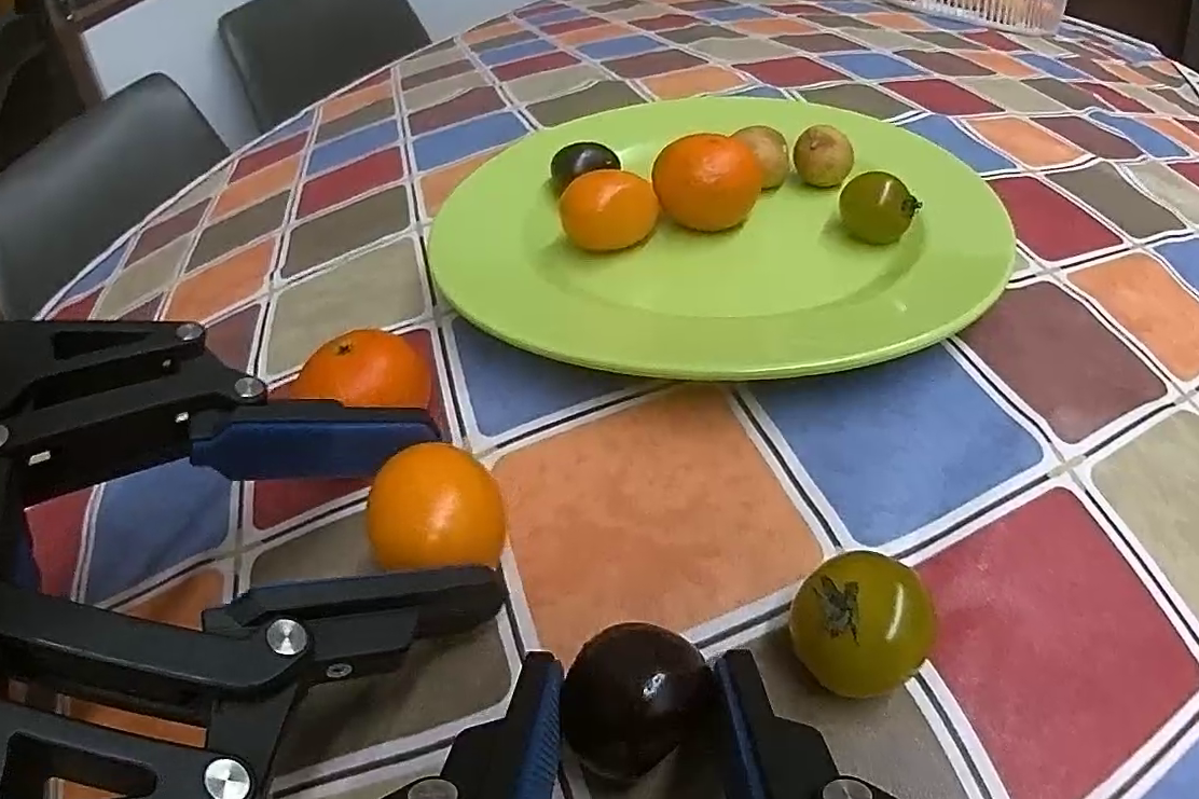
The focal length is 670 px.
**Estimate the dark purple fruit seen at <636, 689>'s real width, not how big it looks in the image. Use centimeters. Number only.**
2.9

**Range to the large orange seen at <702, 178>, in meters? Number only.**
0.214

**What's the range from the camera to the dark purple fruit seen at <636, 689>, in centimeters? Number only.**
10.8

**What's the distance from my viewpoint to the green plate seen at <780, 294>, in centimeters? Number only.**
20.6

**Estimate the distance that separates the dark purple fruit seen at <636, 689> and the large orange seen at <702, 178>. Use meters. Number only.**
0.179

